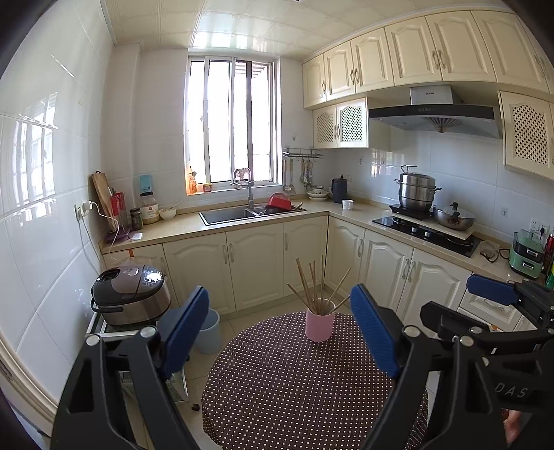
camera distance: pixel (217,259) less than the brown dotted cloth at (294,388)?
No.
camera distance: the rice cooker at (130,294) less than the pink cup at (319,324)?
No.
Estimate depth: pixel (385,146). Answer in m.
Looks like 1.583 metres.
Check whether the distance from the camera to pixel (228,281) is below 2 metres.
Yes.
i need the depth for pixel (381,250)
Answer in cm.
Depth: 128.3 centimetres.
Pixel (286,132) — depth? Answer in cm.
Roughly 195.2 centimetres from the viewpoint.
